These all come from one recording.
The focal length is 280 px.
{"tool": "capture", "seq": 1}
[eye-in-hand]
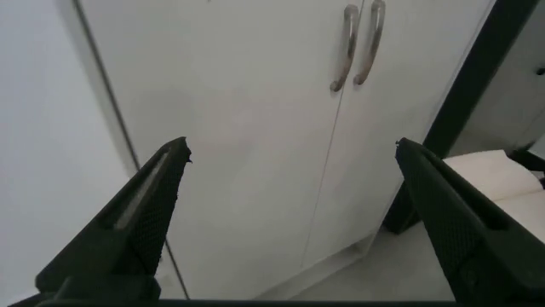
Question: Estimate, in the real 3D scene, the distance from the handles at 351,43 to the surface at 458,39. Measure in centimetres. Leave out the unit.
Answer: 20.0

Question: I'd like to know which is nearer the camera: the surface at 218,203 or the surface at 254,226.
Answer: surface at 218,203

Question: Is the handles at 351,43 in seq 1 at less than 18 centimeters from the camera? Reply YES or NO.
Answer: NO

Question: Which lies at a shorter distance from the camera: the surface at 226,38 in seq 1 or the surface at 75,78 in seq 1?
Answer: surface at 75,78 in seq 1

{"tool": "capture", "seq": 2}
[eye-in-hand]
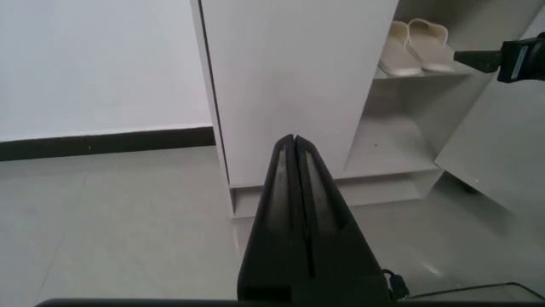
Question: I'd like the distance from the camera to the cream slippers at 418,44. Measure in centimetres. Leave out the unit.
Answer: 47.4

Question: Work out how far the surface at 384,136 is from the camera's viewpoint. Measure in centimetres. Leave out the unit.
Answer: 60.2

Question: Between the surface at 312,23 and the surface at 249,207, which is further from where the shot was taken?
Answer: surface at 249,207

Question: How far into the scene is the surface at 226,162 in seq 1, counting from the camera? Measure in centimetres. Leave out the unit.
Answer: 23.4

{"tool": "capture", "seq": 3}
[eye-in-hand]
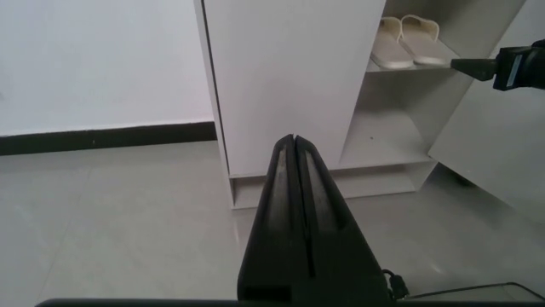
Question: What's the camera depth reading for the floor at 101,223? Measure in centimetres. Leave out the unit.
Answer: 60.4

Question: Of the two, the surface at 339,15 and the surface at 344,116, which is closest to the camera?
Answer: surface at 339,15

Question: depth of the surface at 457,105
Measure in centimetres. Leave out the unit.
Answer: 47.6

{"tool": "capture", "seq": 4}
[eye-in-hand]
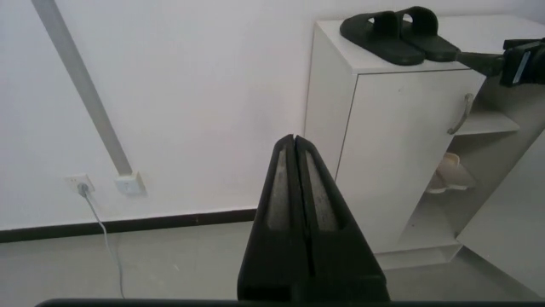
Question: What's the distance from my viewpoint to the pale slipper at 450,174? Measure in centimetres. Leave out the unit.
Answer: 73.9

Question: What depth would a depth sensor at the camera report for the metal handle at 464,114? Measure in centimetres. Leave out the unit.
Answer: 46.8

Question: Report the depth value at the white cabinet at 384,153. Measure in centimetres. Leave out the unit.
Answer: 50.7

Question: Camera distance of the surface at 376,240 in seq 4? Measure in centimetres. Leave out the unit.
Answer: 73.9

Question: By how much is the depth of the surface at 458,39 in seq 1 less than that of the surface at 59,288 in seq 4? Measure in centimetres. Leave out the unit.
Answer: 48.2

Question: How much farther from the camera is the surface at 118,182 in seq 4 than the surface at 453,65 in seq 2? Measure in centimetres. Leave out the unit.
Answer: 32.9

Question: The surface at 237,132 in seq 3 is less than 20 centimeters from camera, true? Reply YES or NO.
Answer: NO

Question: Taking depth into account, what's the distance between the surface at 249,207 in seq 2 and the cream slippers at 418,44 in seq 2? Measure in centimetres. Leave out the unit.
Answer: 45.0

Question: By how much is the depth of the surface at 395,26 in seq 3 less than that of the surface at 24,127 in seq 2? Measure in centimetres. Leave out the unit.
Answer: 12.2

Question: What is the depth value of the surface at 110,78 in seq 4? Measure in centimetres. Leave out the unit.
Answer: 61.3

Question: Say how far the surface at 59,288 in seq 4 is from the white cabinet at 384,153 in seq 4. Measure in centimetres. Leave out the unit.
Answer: 97.5

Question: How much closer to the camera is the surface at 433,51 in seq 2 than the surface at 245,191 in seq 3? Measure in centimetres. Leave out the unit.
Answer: 17.7

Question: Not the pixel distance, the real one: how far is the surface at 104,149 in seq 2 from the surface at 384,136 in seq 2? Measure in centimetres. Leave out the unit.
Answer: 66.3

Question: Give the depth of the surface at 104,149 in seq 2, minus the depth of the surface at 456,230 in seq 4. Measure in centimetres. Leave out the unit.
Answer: -12.1

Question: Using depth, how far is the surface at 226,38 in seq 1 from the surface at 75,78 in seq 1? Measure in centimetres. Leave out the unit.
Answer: 8.6

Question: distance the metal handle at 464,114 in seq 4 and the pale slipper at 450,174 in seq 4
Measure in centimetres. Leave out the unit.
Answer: 33.3

